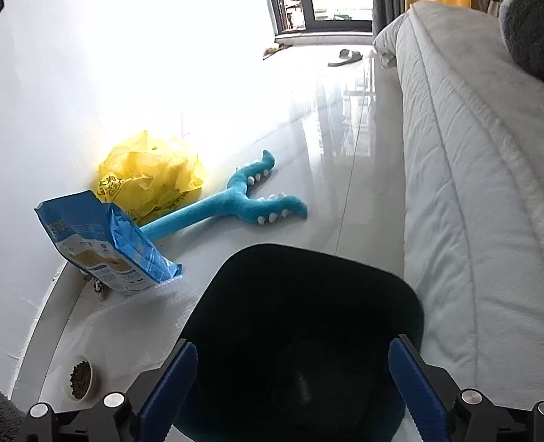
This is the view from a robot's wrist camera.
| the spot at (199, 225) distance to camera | 0.784 meters. |
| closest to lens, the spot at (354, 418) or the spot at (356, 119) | The spot at (354, 418). |
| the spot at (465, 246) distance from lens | 0.170 meters. |
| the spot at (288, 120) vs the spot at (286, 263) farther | The spot at (288, 120). |
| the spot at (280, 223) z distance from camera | 0.723 meters. |
